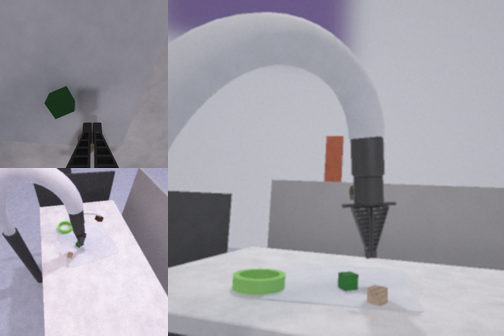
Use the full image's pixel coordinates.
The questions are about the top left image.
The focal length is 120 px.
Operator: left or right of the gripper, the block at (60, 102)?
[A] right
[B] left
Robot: [B] left
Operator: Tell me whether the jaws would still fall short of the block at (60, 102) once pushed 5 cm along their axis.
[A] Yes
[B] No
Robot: [B] No
